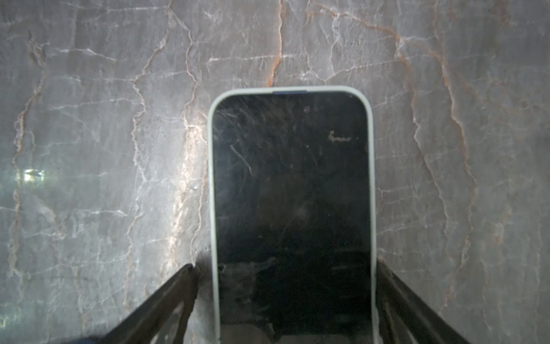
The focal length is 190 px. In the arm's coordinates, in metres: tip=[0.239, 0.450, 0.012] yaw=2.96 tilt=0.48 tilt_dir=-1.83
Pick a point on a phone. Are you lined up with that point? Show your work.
Phone: at (291, 193)
Spot straight below the gripper: (280, 275)
Offset right in the image ≈ 0.005 m
Offset up in the image ≈ 0.038 m
Image right, in the arm's axes = (cos(yaw), sin(yaw)) = (cos(2.96), sin(2.96)) = (-0.984, 0.181)
Image up, in the arm's axes = (-sin(yaw), cos(yaw)) = (-0.181, -0.984)
Move = offset right × image right + offset up × image up = 0.005 × (-0.984, 0.181) + 0.038 × (-0.181, -0.984) = (-0.012, -0.036) m
New position = tip + move = (0.239, 0.450) + (-0.012, -0.036) = (0.227, 0.414) m
Length of the move = √((-0.012)² + (-0.036)²) = 0.038 m
Lined up (within 0.02 m)? 0.038 ≥ 0.02, so no
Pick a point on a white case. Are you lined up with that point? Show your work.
White case: at (211, 178)
Spot straight below the gripper: (280, 275)
Offset right in the image ≈ -0.033 m
Offset up in the image ≈ 0.044 m
Image right, in the arm's axes = (cos(yaw), sin(yaw)) = (cos(2.96), sin(2.96)) = (-0.984, 0.181)
Image up, in the arm's axes = (-sin(yaw), cos(yaw)) = (-0.181, -0.984)
Move = offset right × image right + offset up × image up = -0.033 × (-0.984, 0.181) + 0.044 × (-0.181, -0.984) = (0.025, -0.049) m
New position = tip + move = (0.239, 0.450) + (0.025, -0.049) = (0.264, 0.401) m
Length of the move = √(0.025² + (-0.049)²) = 0.055 m
Lined up (within 0.02 m)? 0.055 ≥ 0.02, so no
